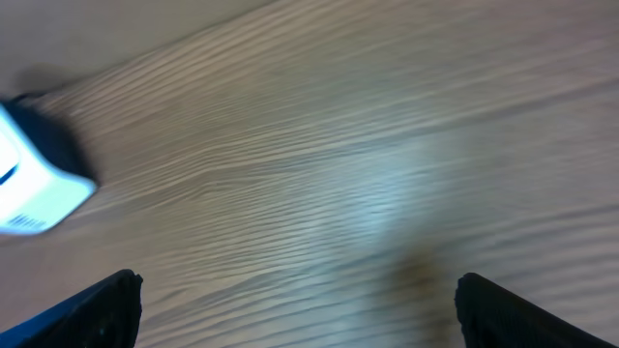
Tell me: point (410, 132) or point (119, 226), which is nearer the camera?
point (410, 132)
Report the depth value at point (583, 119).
0.223m
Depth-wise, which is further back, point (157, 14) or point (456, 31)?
point (157, 14)
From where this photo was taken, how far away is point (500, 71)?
0.244m
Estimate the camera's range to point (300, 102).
0.286m
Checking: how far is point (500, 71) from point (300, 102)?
0.164m
